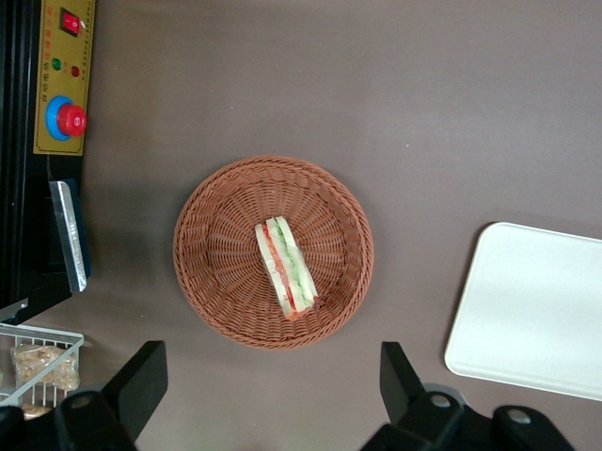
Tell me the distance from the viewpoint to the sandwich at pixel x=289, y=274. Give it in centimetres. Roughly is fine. Maybe 49 centimetres.
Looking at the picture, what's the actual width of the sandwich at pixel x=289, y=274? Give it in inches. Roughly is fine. It measures about 2 inches.
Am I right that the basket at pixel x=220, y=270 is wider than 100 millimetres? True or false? true
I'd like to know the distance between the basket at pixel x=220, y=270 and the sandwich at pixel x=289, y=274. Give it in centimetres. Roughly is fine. It comes to 15 centimetres.
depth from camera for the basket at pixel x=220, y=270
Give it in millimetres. Roughly 584 millimetres.
